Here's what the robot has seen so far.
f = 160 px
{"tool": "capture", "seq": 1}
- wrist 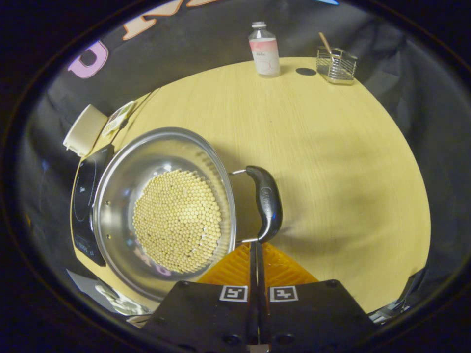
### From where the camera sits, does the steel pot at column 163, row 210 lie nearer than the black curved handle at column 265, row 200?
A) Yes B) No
B) No

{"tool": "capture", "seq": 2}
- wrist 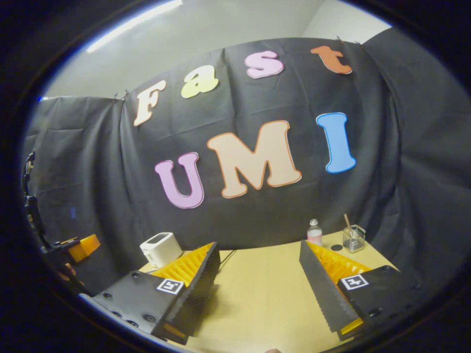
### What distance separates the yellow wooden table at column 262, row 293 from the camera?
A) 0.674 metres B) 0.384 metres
B) 0.384 metres

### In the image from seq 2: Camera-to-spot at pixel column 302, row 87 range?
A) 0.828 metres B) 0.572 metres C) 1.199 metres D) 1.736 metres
B) 0.572 metres

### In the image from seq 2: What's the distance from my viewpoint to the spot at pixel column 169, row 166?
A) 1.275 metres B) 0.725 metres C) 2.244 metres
B) 0.725 metres

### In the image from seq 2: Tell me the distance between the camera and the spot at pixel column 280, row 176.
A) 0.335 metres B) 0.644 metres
B) 0.644 metres

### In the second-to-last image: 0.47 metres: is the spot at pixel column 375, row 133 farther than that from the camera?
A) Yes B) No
B) No

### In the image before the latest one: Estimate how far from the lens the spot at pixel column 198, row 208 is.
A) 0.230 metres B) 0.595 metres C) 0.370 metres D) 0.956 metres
A) 0.230 metres

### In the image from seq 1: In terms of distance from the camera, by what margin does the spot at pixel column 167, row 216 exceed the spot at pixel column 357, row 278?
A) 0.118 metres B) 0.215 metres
A) 0.118 metres

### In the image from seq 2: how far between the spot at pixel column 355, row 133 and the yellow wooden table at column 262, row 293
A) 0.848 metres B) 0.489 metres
A) 0.848 metres

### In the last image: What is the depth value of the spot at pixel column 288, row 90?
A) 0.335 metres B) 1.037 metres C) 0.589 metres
C) 0.589 metres

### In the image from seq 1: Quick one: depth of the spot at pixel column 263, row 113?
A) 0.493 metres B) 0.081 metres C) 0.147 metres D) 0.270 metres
D) 0.270 metres

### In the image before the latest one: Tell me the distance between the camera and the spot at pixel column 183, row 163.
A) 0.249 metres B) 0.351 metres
A) 0.249 metres

